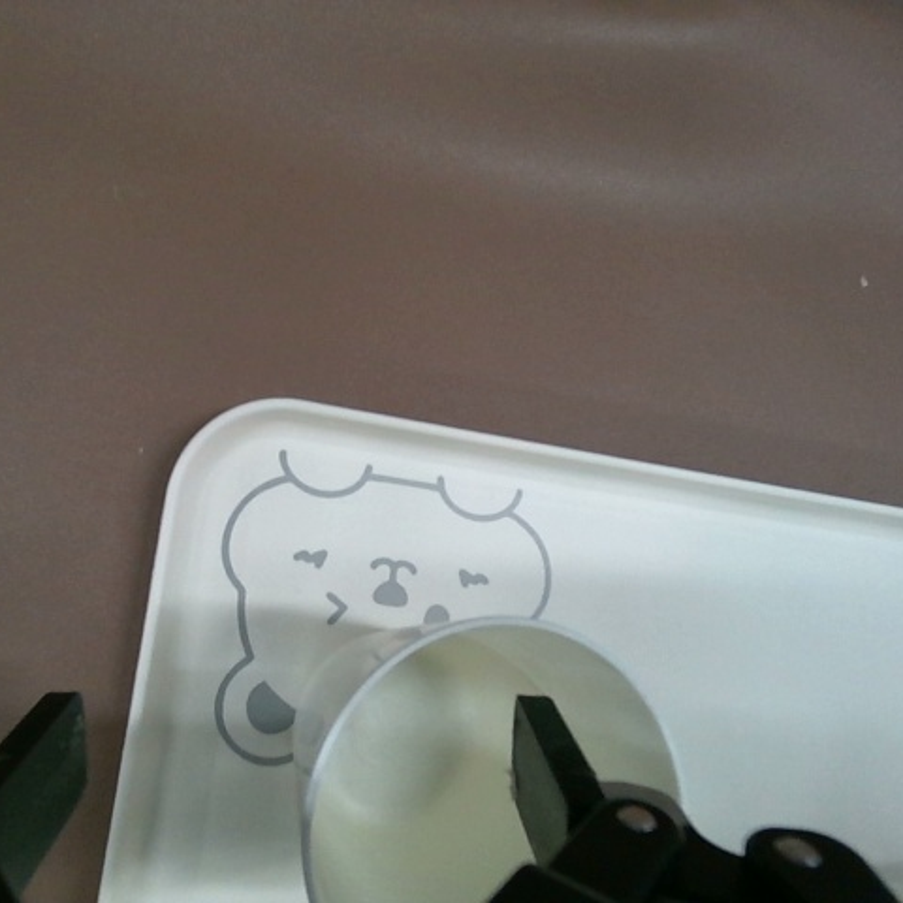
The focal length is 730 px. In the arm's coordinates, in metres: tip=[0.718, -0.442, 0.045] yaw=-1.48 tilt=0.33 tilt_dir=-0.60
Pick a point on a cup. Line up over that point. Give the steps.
Cup: pixel (403, 728)
Going straight down, the gripper lands at: (275, 703)
Error right in the image ≈ 0.037 m
Error up in the image ≈ -0.008 m
Image right, in the arm's axes = (cos(yaw), sin(yaw)) = (cos(-1.48), sin(-1.48)) = (0.091, -0.996)
Image up, in the arm's axes = (-sin(yaw), cos(yaw)) = (0.996, 0.091)
Move = error right × image right + error up × image up = 0.037 × (0.091, -0.996) + (-0.008) × (0.996, 0.091) = (-0.005, -0.038) m
Goal = tip + move = (0.718, -0.442) + (-0.005, -0.038) = (0.713, -0.480) m
Distance to move = √((-0.005)² + (-0.038)²) = 0.038 m
Lined up to begin with (within 0.02 m)? 0.038 ≥ 0.02, so no
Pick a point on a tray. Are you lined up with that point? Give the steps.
Tray: pixel (772, 616)
Going straight down, the gripper lands at: (275, 703)
Error right in the image ≈ 0.168 m
Error up in the image ≈ 0.020 m
Image right, in the arm's axes = (cos(yaw), sin(yaw)) = (cos(-1.48), sin(-1.48)) = (0.091, -0.996)
Image up, in the arm's axes = (-sin(yaw), cos(yaw)) = (0.996, 0.091)
Move = error right × image right + error up × image up = 0.168 × (0.091, -0.996) + 0.020 × (0.996, 0.091) = (0.035, -0.166) m
Goal = tip + move = (0.718, -0.442) + (0.035, -0.166) = (0.753, -0.608) m
Distance to move = √(0.035² + (-0.166)²) = 0.170 m
Lined up (within 0.02 m)? 0.170 ≥ 0.02, so no
